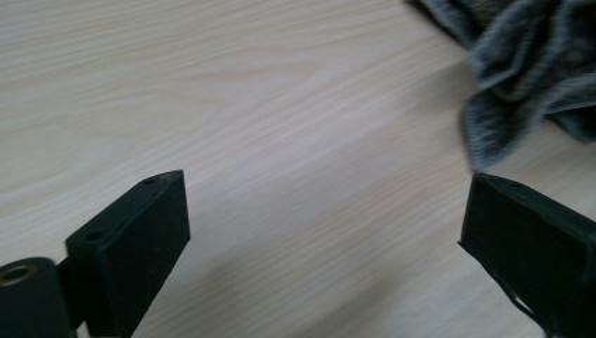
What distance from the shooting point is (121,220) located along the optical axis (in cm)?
6.6

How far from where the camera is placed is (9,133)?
0.131 metres

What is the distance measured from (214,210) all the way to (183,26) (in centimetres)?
11.5

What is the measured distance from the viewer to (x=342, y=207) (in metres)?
0.129

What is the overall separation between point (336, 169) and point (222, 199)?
0.051 metres

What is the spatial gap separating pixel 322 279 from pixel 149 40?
0.153 m

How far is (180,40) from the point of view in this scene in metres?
0.168

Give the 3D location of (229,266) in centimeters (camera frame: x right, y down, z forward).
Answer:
(-2.5, 3.6, 11.3)

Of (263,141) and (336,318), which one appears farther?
(263,141)

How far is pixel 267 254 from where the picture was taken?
0.384ft

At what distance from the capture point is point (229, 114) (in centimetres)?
14.7

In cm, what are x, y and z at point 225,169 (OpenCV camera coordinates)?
(-3.1, 0.0, 13.3)

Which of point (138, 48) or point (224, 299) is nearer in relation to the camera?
point (224, 299)

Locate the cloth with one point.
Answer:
(522,72)

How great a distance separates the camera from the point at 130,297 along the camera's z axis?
0.218 ft

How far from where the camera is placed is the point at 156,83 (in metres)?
0.152

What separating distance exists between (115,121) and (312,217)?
9.9cm
